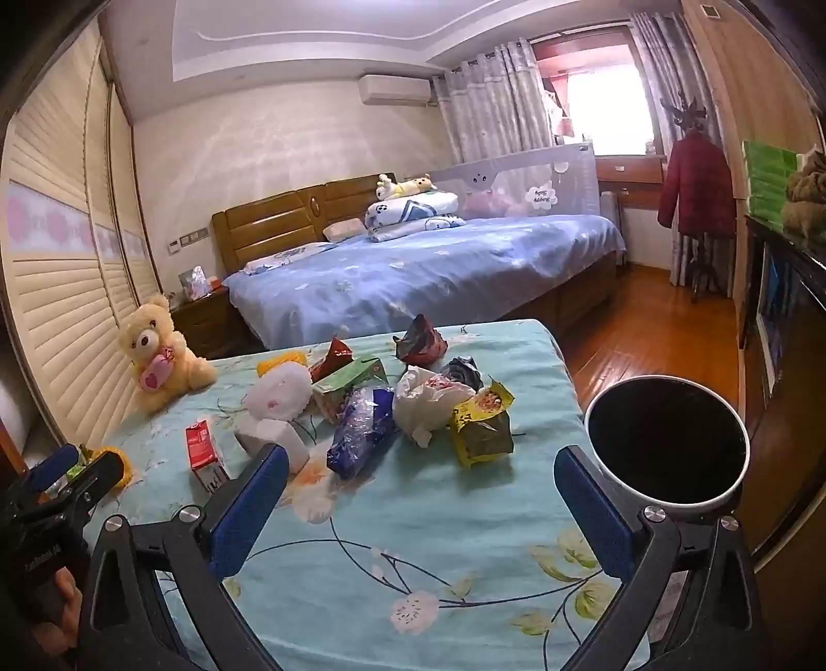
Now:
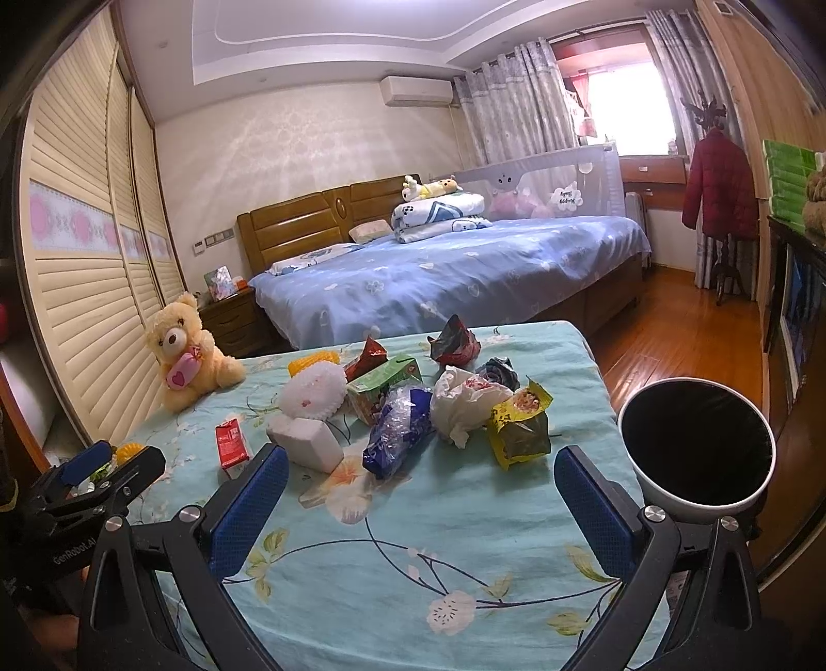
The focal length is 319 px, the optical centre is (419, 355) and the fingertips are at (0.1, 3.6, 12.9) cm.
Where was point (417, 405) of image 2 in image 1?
[380, 405]
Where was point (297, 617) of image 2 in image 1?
[264, 616]
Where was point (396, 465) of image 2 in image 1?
[359, 465]
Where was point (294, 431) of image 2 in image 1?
[260, 432]
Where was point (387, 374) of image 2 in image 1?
[352, 374]
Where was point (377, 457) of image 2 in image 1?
[340, 457]
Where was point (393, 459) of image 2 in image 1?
[356, 459]
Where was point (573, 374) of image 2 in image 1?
[538, 373]
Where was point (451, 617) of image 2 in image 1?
[415, 617]
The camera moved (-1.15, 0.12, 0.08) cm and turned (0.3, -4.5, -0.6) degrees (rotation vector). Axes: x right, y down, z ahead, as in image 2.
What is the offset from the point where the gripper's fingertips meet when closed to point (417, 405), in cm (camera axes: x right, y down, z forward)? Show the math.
Match in image 1: (380, 405)
Lens distortion: too large to triangulate
Depth by eye ≈ 28.0 cm
Right of the camera = (x − centre x) × depth / focal length = (417 − 419) × 28.0 / 319 = -0.2 cm
Down from the camera = (y − centre y) × depth / focal length = (405 − 355) × 28.0 / 319 = 4.4 cm
Offset = (right, down, depth) − fingertips = (-0.2, 4.4, 28.0) − (0.1, 3.6, 12.9) = (-0.3, 0.8, 15.1) cm
Between the fingers? no
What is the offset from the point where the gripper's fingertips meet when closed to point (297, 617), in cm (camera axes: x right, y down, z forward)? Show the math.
Match in image 1: (264, 616)
Lens distortion: too large to triangulate
Depth by eye ≈ 14.2 cm
Right of the camera ≈ -7.9 cm
Down from the camera ≈ 16.9 cm
Offset = (right, down, depth) − fingertips = (-7.9, 16.9, 14.2) − (0.1, 3.6, 12.9) = (-8.0, 13.3, 1.3) cm
Between the fingers? no
